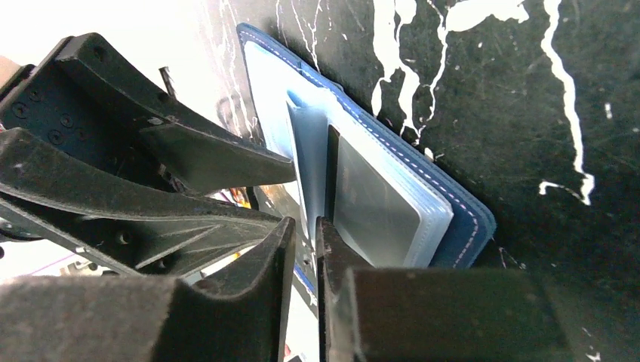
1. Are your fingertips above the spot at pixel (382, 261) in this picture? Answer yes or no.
Yes.
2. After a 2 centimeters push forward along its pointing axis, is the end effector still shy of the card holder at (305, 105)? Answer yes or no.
Yes.
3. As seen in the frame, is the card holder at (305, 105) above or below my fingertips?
Above.
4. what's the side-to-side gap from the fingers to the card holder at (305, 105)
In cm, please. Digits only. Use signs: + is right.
0.2
